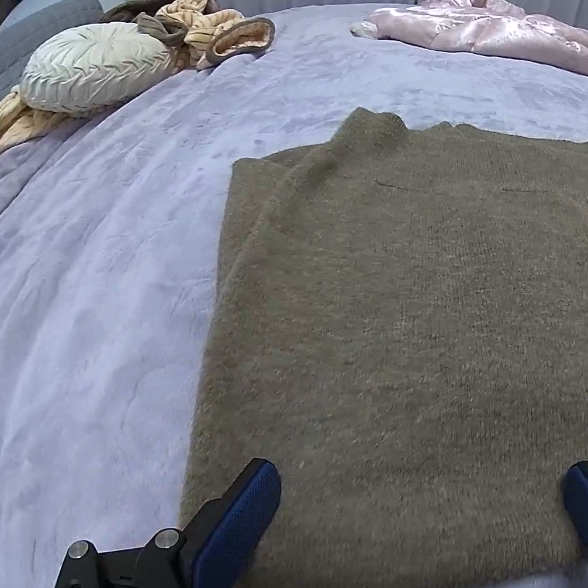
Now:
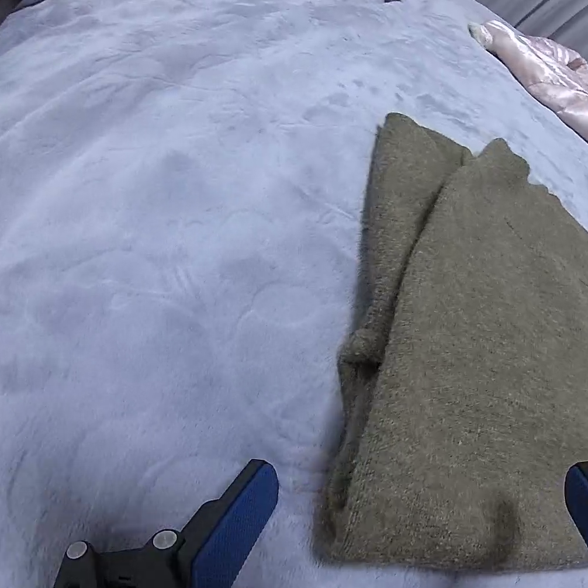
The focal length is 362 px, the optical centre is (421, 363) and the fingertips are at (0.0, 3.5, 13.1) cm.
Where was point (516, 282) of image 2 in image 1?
[396, 240]
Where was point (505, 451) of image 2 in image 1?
[375, 451]
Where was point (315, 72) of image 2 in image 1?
[175, 174]
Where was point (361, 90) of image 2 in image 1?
[219, 160]
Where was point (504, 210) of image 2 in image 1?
[374, 176]
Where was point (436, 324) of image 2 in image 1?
[255, 349]
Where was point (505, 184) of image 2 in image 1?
[374, 149]
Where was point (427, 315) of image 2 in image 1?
[237, 347]
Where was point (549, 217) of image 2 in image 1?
[452, 149]
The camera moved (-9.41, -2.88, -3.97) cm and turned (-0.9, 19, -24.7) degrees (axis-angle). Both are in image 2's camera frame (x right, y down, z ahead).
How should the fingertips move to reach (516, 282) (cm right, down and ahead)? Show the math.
Same point in image 1: (396, 240)
Lens distortion: small
Corrected for the turn = (396, 240) rotated by (0.9, -19, 24.7) degrees = (332, 201)
Shift in x = 332 − 516 = -184 px
Pixels from centre = 332 − 421 = -89 px
Depth = (focal length × move right − pixels from centre × move ahead) / shift = (362 × (-9.41) − (-89) × (-3.97)) / (-184) = (-3406.42 − 353.33) / (-184) = -3759.75 / (-184) = 20.4 cm
Right of the camera ≈ 5.6 cm
Down from the camera ≈ -4.7 cm
From the fingertips = (right, down, depth) − fingertips = (5.6, -4.7, 20.4) − (0.0, 3.5, 13.1) = (5.6, -8.2, 7.3) cm
Would the fingertips close on that exact spot? no
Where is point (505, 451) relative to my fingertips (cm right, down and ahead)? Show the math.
Same point in image 1: (375, 451)
Lens distortion: small
Corrected for the turn = (375, 451) rotated by (0.9, -19, 24.7) degrees = (210, 397)
Shift in x = 210 − 505 = -295 px
Pixels from centre = 210 − 421 = -211 px
Depth = (focal length × move right − pixels from centre × move ahead) / shift = (362 × (-9.41) − (-211) × (-3.97)) / (-295) = (-3406.42 − 837.67) / (-295) = -4244.09 / (-295) = 14.4 cm
Right of the camera ≈ 3.5 cm
Down from the camera ≈ 3.7 cm
From the fingertips = (right, down, depth) − fingertips = (3.5, 3.7, 14.4) − (0.0, 3.5, 13.1) = (3.5, 0.2, 1.3) cm
Would the fingertips close on that exact spot? maybe
